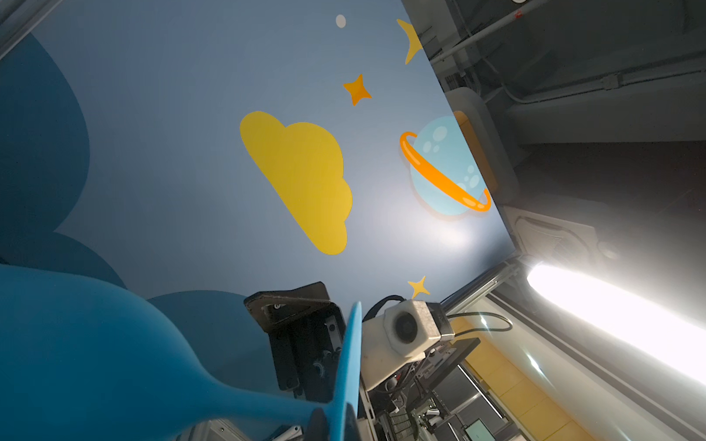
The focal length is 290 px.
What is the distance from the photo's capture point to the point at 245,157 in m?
0.631

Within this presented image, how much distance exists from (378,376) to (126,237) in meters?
0.645

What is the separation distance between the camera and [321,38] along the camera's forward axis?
62.0cm

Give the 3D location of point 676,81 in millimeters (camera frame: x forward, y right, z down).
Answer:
(1649, 1554, -617)

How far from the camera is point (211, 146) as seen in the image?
0.611 m

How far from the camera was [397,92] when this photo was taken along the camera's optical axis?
0.682 m

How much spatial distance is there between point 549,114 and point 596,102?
342 millimetres

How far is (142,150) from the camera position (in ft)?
1.902

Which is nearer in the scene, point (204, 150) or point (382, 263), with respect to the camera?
point (204, 150)

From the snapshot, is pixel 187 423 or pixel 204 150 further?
pixel 204 150

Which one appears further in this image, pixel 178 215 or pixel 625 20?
pixel 625 20

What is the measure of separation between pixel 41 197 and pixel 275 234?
469 millimetres

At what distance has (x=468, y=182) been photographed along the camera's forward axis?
0.777 metres

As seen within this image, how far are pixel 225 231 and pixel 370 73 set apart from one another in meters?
0.453

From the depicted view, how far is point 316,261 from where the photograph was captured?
2.375 ft

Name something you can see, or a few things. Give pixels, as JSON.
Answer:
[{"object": "blue wine glass", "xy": [30, 345]}]

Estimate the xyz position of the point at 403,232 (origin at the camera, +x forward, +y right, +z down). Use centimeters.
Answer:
(76.3, 12.4, 3.5)

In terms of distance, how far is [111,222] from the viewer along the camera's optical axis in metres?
0.592
